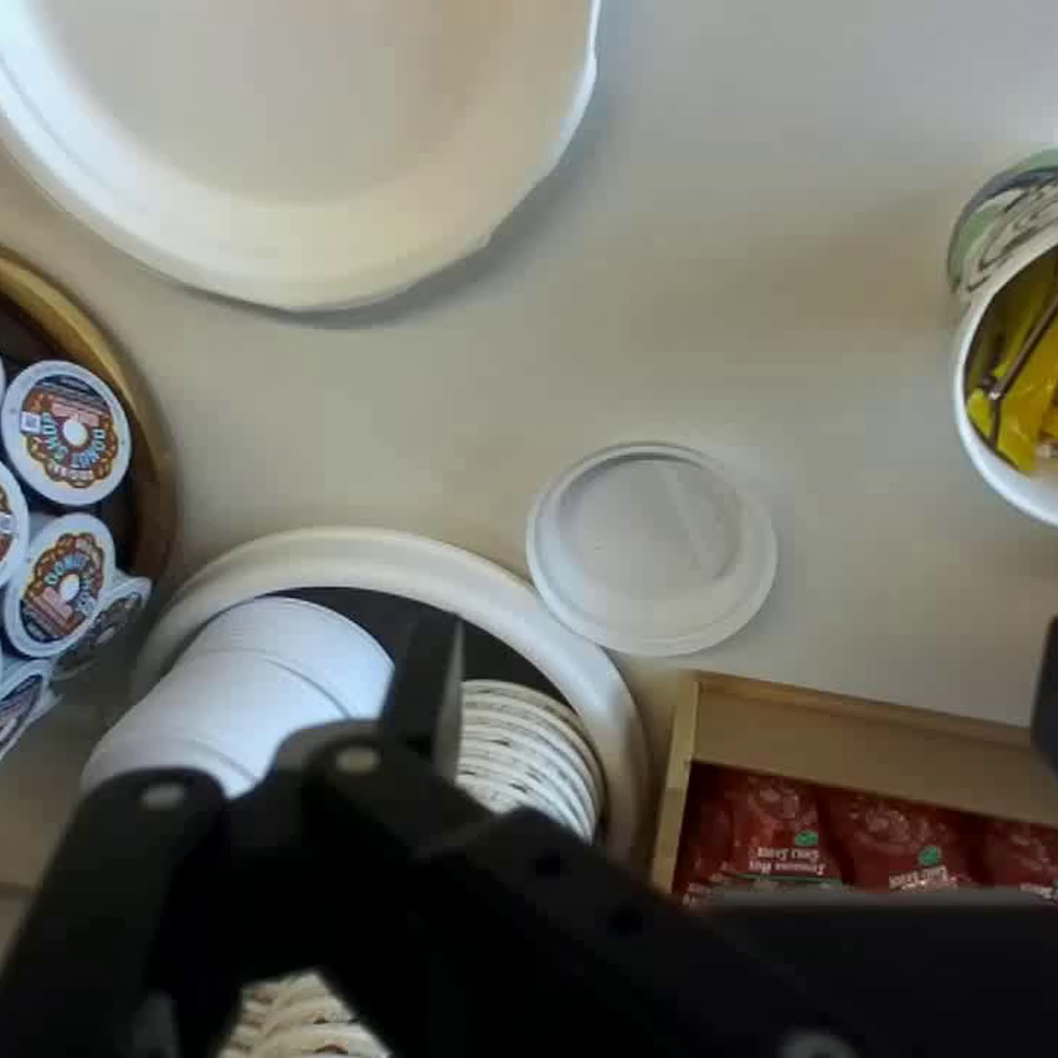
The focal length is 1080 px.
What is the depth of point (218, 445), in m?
0.423
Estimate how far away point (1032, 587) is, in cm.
39.6
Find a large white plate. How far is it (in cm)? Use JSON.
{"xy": [297, 144], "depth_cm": 35.8}
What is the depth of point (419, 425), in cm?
40.4
